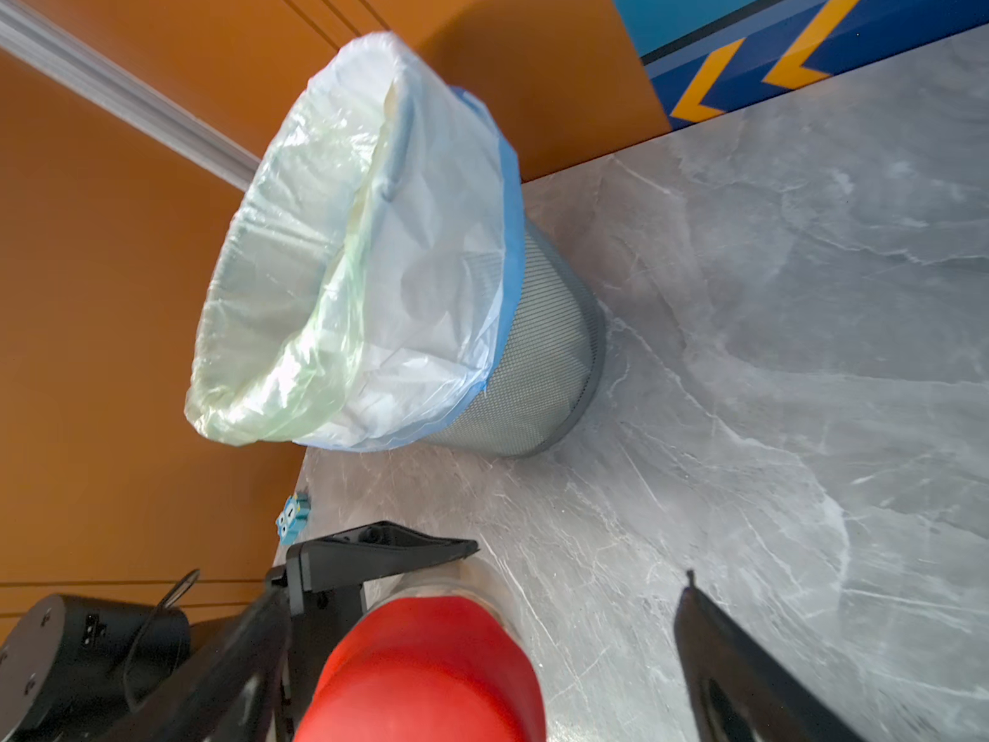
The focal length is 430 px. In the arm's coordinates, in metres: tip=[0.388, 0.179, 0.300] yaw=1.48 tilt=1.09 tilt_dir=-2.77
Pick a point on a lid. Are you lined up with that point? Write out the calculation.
Lid: pixel (425, 676)
Where the gripper would land if it went straight down: (758, 600)
Gap right in the image ≈ -0.022 m
Gap up in the image ≈ -0.014 m
Image right, in the arm's axes = (cos(yaw), sin(yaw)) = (cos(1.48), sin(1.48)) = (0.091, 0.996)
Image up, in the arm's axes = (-sin(yaw), cos(yaw)) = (-0.996, 0.091)
Move = gap right · image right + gap up · image up = -0.022 · (0.091, 0.996) + (-0.014) · (-0.996, 0.091) = (0.012, -0.023) m
Target = tip + move = (0.388, 0.179) + (0.012, -0.023) = (0.400, 0.156) m
Distance to move = √(0.012² + (-0.023)²) = 0.026 m
Lined up (within 0.02 m)? 0.026 ≥ 0.02, so no
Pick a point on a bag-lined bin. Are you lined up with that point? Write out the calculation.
Bag-lined bin: pixel (387, 261)
Where the gripper would land if it went straight down: (758, 600)
Gap right in the image ≈ -0.075 m
Gap up in the image ≈ 0.139 m
Image right, in the arm's axes = (cos(yaw), sin(yaw)) = (cos(1.48), sin(1.48)) = (0.091, 0.996)
Image up, in the arm's axes = (-sin(yaw), cos(yaw)) = (-0.996, 0.091)
Move = gap right · image right + gap up · image up = -0.075 · (0.091, 0.996) + 0.139 · (-0.996, 0.091) = (-0.145, -0.062) m
Target = tip + move = (0.388, 0.179) + (-0.145, -0.062) = (0.243, 0.117) m
Distance to move = √((-0.145)² + (-0.062)²) = 0.158 m
Lined up (within 0.02 m)? 0.158 ≥ 0.02, so no
